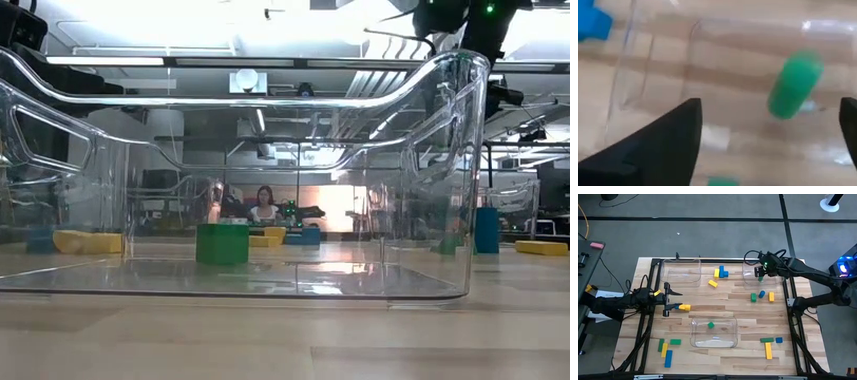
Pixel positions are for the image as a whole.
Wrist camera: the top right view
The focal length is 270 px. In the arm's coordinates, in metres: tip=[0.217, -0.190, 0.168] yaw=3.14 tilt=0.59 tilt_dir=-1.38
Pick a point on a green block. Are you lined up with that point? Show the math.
Green block: pixel (793, 85)
Going straight down, the gripper lands at: (781, 118)
Error right in the image ~ 0.013 m
Error up in the image ~ 0.032 m
Image right, in the arm's axes = (cos(yaw), sin(yaw)) = (cos(3.14), sin(3.14)) = (-1.000, 0.002)
Image up, in the arm's axes = (-sin(yaw), cos(yaw)) = (-0.002, -1.000)
Move = error right * image right + error up * image up = 0.013 * (-1.000, 0.002) + 0.032 * (-0.002, -1.000) = (-0.013, -0.032) m
Target = tip + move = (0.217, -0.190) + (-0.013, -0.032) = (0.204, -0.222) m
Length of the move = sqrt((-0.013)**2 + (-0.032)**2) = 0.035 m
Lined up (within 0.02 m)? 0.035 >= 0.02, so no
